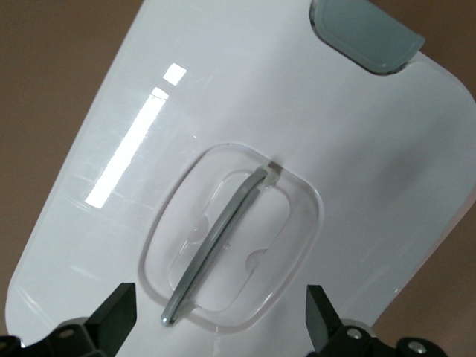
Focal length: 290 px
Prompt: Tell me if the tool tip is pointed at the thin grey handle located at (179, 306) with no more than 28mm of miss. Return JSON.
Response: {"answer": false}

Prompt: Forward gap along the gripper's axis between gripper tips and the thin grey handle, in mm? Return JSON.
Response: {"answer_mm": 36}

